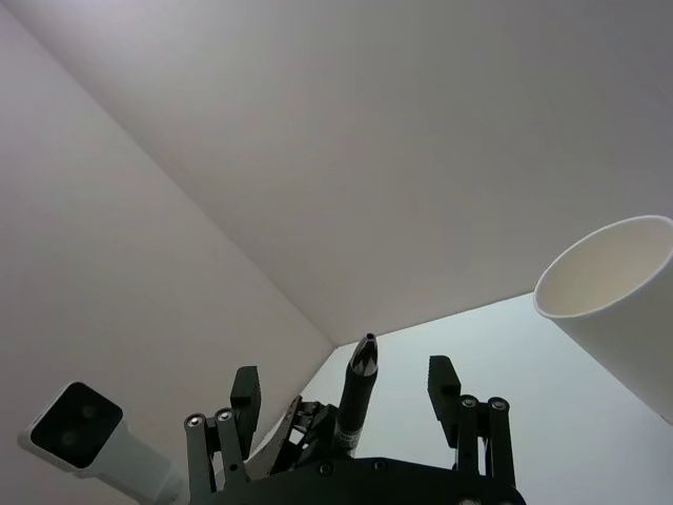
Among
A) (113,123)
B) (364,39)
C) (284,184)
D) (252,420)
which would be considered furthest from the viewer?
(113,123)

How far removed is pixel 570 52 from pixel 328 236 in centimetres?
43.2

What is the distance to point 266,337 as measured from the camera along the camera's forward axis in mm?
840

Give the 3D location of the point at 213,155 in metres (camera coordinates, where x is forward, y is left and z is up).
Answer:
(0.731, 0.212, 0.173)

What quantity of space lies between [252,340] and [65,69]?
63.1 cm

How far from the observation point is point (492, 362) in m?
0.46

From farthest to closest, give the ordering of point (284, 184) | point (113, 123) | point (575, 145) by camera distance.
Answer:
point (113, 123) → point (284, 184) → point (575, 145)

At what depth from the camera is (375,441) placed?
1.717 ft

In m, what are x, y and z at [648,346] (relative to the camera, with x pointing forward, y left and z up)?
(0.215, -0.165, -0.049)

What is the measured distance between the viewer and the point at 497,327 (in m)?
0.51

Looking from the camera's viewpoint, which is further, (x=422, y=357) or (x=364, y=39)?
(x=422, y=357)

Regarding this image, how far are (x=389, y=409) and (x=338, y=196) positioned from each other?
307mm

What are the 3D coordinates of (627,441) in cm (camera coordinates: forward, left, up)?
(28.1, -20.1, -12.9)

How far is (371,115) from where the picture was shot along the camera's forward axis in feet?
1.60

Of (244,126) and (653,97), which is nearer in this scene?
(653,97)

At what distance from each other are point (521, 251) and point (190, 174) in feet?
2.08

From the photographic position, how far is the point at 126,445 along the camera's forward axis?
0.27 metres

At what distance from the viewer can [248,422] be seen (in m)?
0.15

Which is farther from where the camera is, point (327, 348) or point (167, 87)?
point (327, 348)

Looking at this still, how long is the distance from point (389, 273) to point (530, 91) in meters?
0.35

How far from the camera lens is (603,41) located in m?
0.32

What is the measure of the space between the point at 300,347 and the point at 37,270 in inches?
19.30

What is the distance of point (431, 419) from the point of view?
467 millimetres
